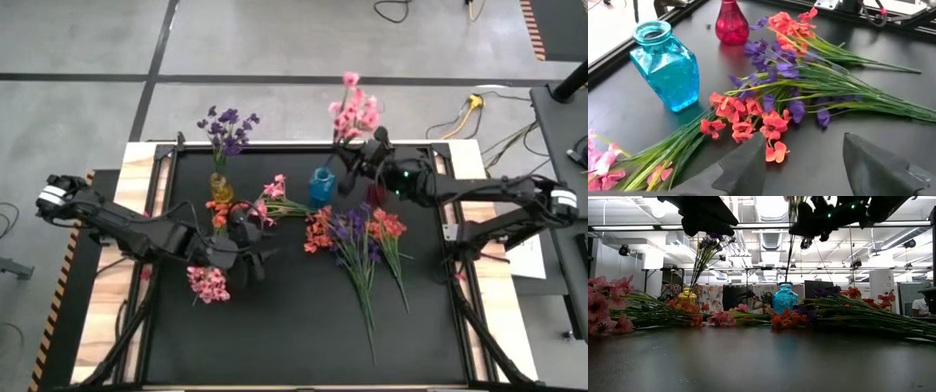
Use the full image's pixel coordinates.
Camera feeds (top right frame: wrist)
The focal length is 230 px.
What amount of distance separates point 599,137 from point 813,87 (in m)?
0.317

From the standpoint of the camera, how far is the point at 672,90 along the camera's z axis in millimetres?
334

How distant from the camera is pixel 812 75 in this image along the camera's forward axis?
0.354 metres

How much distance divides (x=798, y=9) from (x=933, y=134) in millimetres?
414

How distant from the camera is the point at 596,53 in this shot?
6.169 ft

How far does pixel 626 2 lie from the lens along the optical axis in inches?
95.20

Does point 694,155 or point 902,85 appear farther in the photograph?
point 902,85

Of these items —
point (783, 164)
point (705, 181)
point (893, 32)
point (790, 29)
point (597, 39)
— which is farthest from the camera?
point (597, 39)

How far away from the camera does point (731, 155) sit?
81 millimetres

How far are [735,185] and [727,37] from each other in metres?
0.447

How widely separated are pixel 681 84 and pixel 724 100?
2.47 inches

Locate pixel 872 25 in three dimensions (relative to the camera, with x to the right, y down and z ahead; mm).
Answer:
(264, -174, 536)

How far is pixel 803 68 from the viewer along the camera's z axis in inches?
13.82

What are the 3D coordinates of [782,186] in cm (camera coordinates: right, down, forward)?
(2.6, 11.1, 29.0)

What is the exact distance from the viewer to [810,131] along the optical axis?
0.344 m

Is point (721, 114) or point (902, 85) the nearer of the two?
point (721, 114)

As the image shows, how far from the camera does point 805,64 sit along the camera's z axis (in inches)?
14.20
